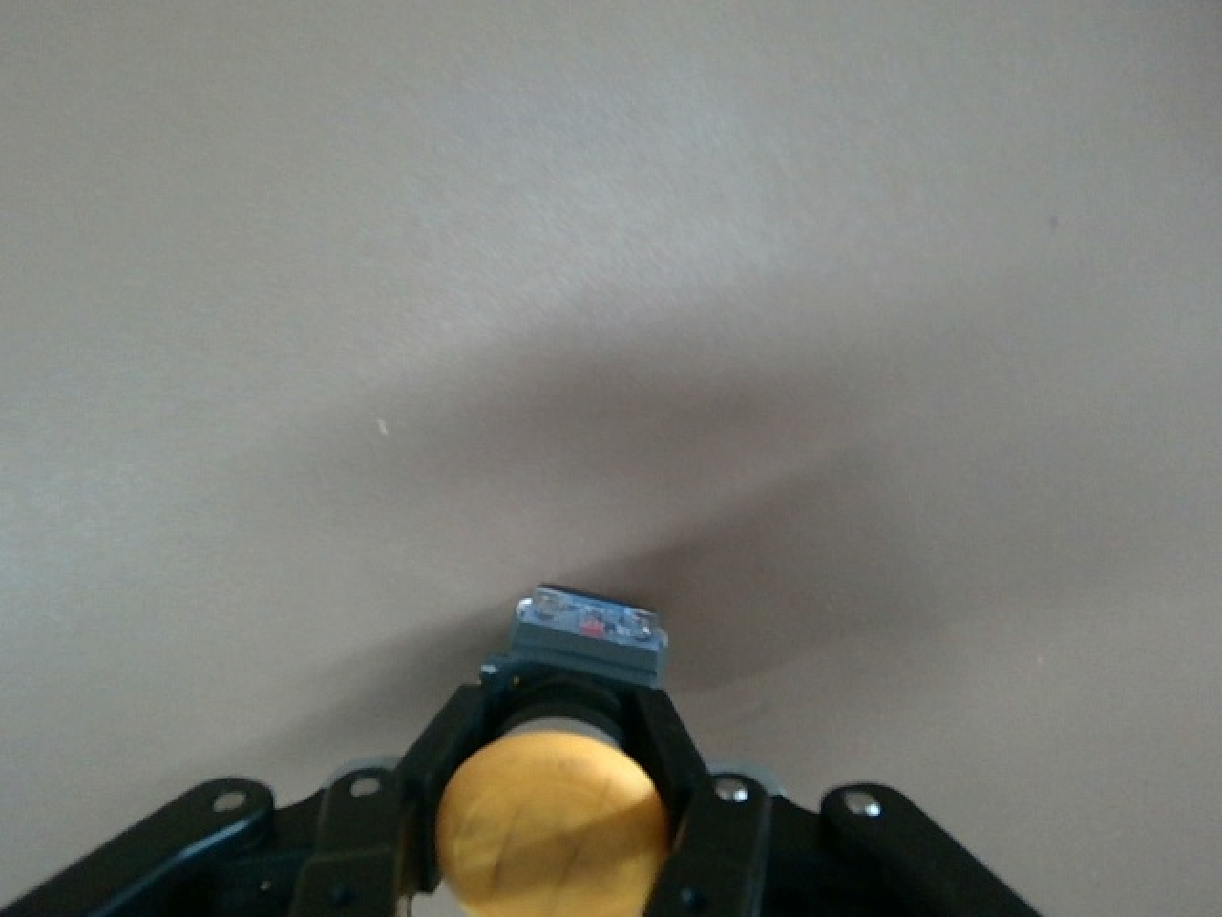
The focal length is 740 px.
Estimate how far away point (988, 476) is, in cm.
18.8
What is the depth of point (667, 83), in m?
0.17
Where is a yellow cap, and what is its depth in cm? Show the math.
Position in the image: (548, 816)
Edge pixels: (438, 824), (665, 824)
Span in the image = 665 - 438 = 227 px
Real span: about 3.7 cm
Depth = focal length * real span / span in the image = 740 * 3.7 / 227 = 12.1 cm
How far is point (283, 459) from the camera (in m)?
0.19
